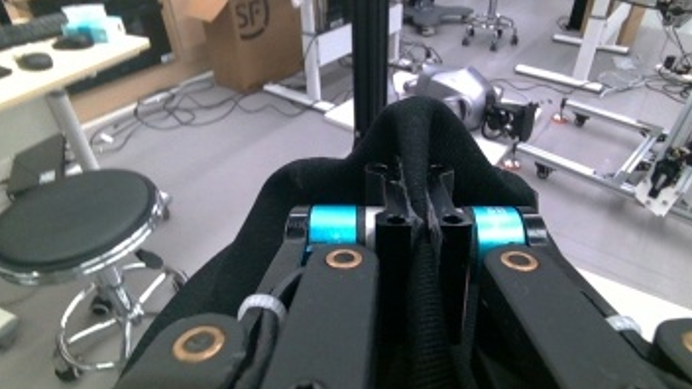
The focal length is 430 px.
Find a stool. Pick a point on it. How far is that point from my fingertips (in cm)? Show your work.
Where the fingertips would meet: at (402, 196), depth ~ 11.2 cm
Stool: at (81, 221), depth ~ 83.8 cm
Ahead = object depth - fingertip depth = 83.8 - 11.2 = 72.6 cm
Right of the fingertips ~ -56.7 cm
Down from the fingertips ~ 9.2 cm
Distance = sqrt(ahead**2 + right**2 + down**2) = sqrt(72.6**2 + (-56.7)**2 + 9.2**2) = 92.6 cm
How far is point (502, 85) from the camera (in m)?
2.46
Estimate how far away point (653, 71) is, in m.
2.56
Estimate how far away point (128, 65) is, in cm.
218.9
